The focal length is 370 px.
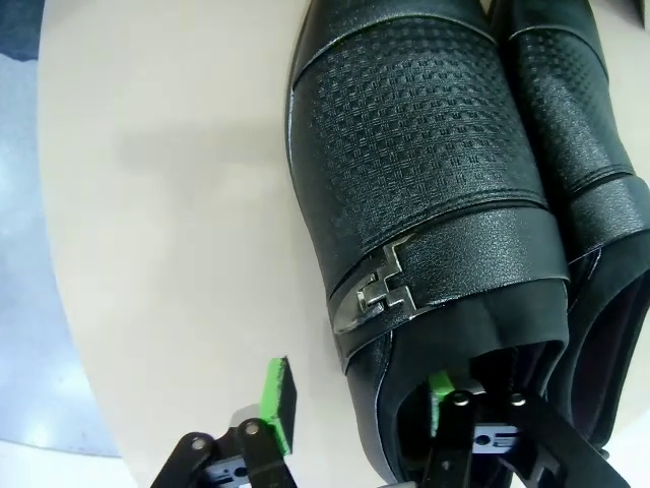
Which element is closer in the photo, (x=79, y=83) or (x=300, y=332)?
(x=79, y=83)

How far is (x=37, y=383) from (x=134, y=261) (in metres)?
1.38

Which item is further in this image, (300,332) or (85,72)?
(300,332)

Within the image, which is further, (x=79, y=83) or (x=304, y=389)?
(x=304, y=389)

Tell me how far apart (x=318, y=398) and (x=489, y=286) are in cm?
13.9

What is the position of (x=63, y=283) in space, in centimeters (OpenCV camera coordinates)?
(-13.6, 0.9, 15.1)

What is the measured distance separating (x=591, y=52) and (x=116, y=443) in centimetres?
35.1

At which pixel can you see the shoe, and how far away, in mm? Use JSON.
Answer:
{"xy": [427, 183], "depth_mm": 105}

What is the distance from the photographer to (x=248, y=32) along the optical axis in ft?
0.44

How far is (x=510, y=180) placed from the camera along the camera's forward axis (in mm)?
102

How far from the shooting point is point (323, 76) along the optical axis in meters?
0.12

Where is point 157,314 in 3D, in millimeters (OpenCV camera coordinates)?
(-86, 25, 167)

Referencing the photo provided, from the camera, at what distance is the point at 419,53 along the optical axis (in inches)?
4.32

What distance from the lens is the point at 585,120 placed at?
0.394 feet

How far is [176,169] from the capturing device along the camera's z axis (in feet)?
0.48

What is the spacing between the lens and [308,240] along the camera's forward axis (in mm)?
170

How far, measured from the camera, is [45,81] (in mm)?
118

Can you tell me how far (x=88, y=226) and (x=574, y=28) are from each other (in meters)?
0.25
